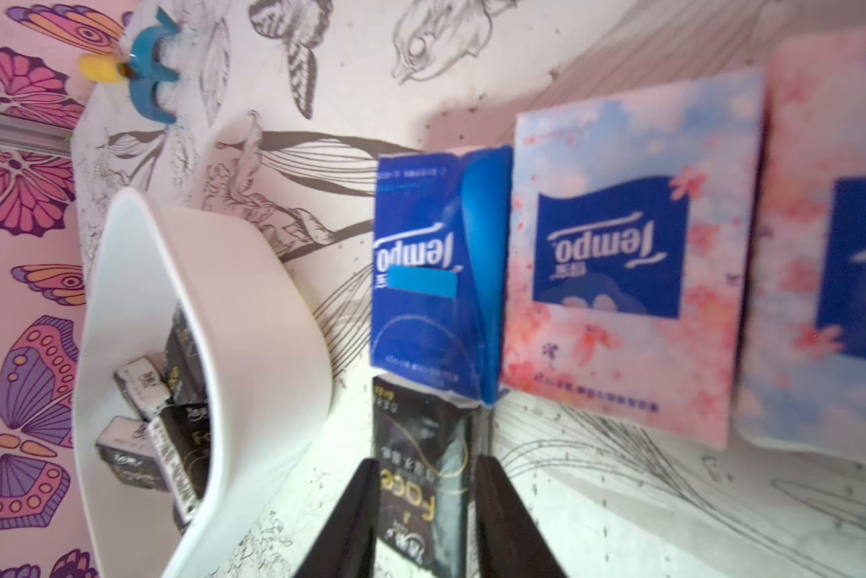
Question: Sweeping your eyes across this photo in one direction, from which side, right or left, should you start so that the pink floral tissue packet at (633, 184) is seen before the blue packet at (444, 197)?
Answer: right

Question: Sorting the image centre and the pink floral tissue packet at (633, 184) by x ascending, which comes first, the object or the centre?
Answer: the centre

